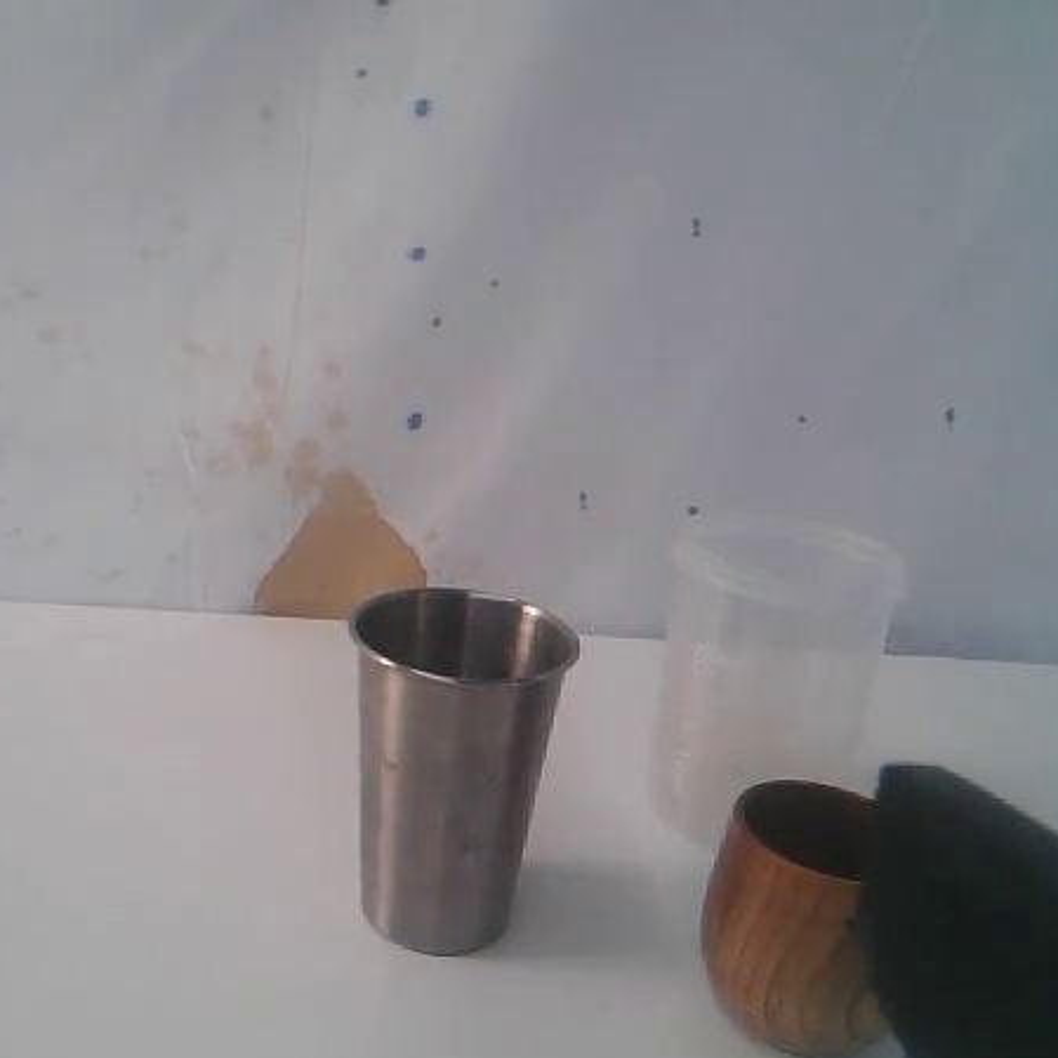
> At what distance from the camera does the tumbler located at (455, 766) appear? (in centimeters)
About 41cm.
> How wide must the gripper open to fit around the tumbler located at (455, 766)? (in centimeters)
About 7cm.
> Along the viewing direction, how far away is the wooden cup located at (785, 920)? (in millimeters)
About 391mm.
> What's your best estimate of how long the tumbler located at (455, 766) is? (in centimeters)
About 14cm.
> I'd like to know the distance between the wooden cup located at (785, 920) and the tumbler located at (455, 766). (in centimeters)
About 12cm.
